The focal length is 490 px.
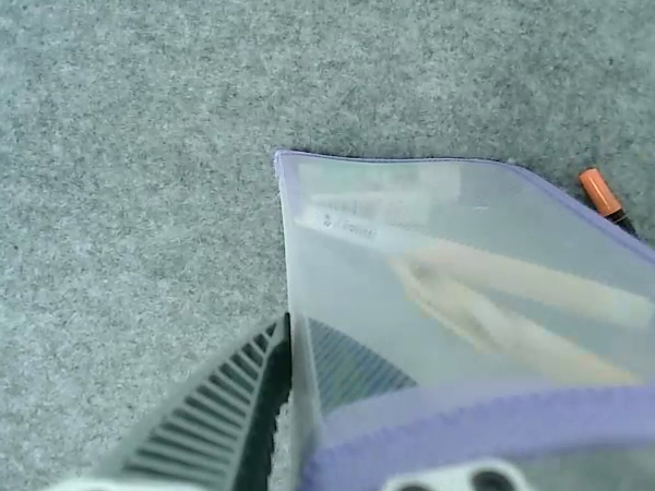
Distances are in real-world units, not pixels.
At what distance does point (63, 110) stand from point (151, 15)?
72mm

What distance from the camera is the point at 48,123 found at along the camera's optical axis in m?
0.28

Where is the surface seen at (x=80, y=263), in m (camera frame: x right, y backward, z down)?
(-0.136, -0.274, 0.010)

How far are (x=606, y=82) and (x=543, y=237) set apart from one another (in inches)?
5.04

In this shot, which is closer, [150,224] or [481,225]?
[481,225]

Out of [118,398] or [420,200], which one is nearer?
[420,200]

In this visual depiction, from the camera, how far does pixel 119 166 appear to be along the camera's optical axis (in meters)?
0.28

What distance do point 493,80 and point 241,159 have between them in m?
0.14

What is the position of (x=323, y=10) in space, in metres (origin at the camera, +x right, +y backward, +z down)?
(-0.002, -0.275, -0.130)

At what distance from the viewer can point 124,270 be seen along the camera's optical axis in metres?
0.27

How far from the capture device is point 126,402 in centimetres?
27.1

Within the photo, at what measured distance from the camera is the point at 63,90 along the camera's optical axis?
278 millimetres

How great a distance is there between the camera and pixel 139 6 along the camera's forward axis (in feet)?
0.91

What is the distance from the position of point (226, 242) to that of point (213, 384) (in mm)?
190

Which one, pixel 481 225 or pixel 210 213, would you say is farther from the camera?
pixel 210 213

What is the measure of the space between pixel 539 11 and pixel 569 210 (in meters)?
0.12

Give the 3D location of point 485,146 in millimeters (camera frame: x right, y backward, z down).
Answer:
(86, -270, -54)

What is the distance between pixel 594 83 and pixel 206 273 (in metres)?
0.24

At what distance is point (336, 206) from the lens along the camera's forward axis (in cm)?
20.6

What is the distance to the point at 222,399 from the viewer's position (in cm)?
8.4

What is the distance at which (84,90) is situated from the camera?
0.28 metres
